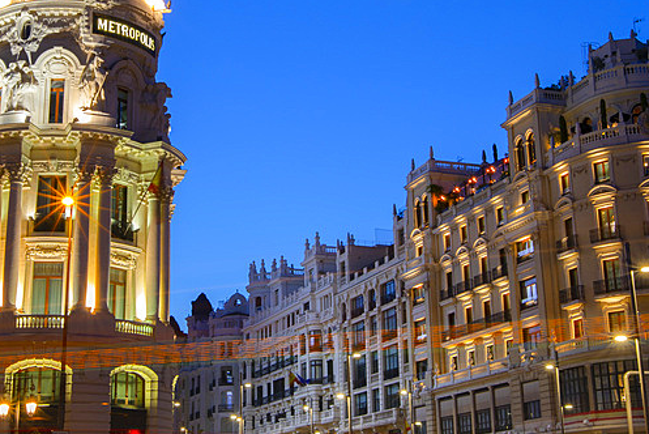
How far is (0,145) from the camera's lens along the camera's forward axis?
47860mm

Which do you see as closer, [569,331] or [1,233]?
[1,233]

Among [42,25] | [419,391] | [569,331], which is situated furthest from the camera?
[419,391]

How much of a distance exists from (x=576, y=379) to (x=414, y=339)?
769 inches

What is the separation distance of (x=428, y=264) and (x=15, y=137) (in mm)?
35651

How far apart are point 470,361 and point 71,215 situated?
35.1m

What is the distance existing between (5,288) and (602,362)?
106 ft

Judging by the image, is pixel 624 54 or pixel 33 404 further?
pixel 624 54

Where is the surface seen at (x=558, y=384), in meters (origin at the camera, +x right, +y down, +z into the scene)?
(12.46, 8.93, 55.13)

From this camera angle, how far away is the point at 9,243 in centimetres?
4648

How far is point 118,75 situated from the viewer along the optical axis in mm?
50303

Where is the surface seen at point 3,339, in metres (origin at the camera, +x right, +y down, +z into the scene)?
(-14.45, 5.49, 44.52)

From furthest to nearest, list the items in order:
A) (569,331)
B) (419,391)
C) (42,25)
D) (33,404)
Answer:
1. (419,391)
2. (569,331)
3. (42,25)
4. (33,404)

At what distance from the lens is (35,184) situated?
158 feet

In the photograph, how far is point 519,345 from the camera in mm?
62970

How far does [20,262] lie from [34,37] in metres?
11.6

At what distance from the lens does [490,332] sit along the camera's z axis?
6689 cm

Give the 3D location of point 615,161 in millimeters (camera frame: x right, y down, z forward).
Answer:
(16676, -3238, 58586)

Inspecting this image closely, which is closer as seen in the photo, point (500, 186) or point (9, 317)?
point (9, 317)

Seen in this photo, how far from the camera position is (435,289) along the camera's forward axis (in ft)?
243

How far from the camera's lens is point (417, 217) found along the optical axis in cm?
7832

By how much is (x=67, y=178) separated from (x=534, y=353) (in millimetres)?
30098

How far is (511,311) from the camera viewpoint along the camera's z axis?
6464 centimetres
